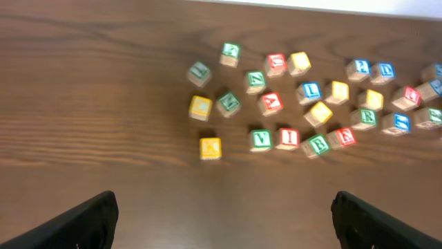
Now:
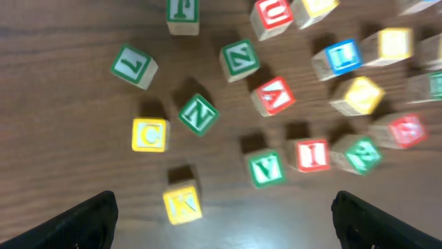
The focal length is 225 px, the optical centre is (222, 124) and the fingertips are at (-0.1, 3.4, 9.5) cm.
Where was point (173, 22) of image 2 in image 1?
[224, 55]
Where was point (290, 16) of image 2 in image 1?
[285, 66]
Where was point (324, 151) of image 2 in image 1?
[296, 136]
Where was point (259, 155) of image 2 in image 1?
[258, 130]
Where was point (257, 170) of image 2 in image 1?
[256, 137]
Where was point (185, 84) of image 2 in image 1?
[222, 89]
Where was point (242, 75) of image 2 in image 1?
[255, 88]
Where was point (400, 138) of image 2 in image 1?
[341, 139]
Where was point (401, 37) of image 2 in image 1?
[344, 87]
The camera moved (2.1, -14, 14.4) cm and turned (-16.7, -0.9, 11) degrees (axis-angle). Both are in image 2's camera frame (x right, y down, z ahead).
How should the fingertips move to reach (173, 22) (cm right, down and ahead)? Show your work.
Match in image 1: (224, 55)
Lens distortion: small
Corrected for the turn = (224, 55) rotated by (16.7, 0.9, -11) degrees = (206, -25)
Disparity in y = -25 - 22 = -47 px
Pixels from centre = -25 - 124 = -149 px
Depth = (focal length * move down - pixels from centre * move ahead) / disparity = (225 * (-14) - (-149) * 14.4) / (-47) = (-3150 - (-2145.6)) / (-47) = -1004.4 / (-47) = 21.4 cm
Right of the camera = (x - centre x) * depth / focal length = (173 - 222) * 21.4 / 225 = -4.7 cm
Down from the camera = (y - centre y) * depth / focal length = (22 - 124) * 21.4 / 225 = -9.7 cm
From the fingertips = (right, down, depth) - fingertips = (-4.7, -9.7, 21.4) - (-0.1, 3.4, 9.5) = (-4.6, -13.1, 11.9) cm
Would closing now pinch that exact spot? no
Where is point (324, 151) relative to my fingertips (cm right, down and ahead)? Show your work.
Match in image 1: (296, 136)
Lens distortion: small
Corrected for the turn = (296, 136) rotated by (16.7, 0.9, -11) degrees = (297, 54)
Disparity in y = 54 - 151 = -97 px
Pixels from centre = 54 - 124 = -70 px
Depth = (focal length * move down - pixels from centre * move ahead) / disparity = (225 * (-14) - (-70) * 14.4) / (-97) = (-3150 - (-1008)) / (-97) = -2142 / (-97) = 22.1 cm
Right of the camera = (x - centre x) * depth / focal length = (324 - 222) * 22.1 / 225 = 10.0 cm
Down from the camera = (y - centre y) * depth / focal length = (151 - 124) * 22.1 / 225 = 2.7 cm
From the fingertips = (right, down, depth) - fingertips = (10.0, 2.7, 22.1) - (-0.1, 3.4, 9.5) = (10.1, -0.7, 12.6) cm
Would closing now pinch that exact spot? no
